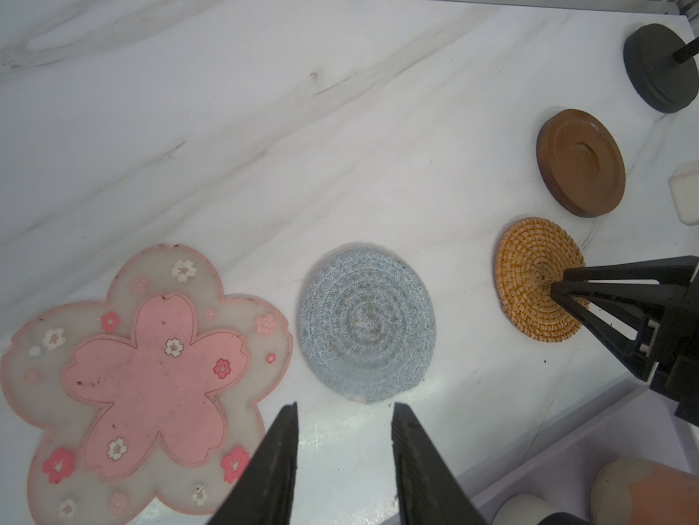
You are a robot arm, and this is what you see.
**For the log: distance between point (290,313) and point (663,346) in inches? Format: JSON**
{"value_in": 9.5}

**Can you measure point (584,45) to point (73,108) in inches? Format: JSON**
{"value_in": 20.5}

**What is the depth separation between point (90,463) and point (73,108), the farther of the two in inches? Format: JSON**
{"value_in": 1.0}

